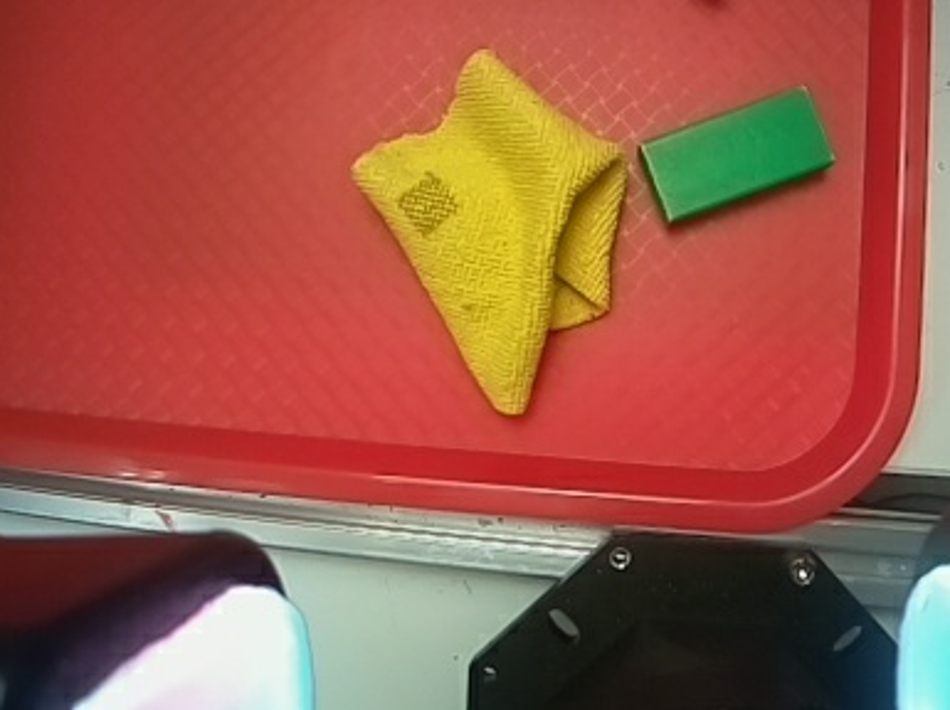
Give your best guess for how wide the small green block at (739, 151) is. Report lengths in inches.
1.2 in.

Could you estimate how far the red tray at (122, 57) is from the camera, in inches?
11.8 in.

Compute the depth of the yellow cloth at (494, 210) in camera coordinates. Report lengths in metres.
0.271 m.

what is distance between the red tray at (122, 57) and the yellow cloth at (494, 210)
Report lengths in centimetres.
16.1 cm.

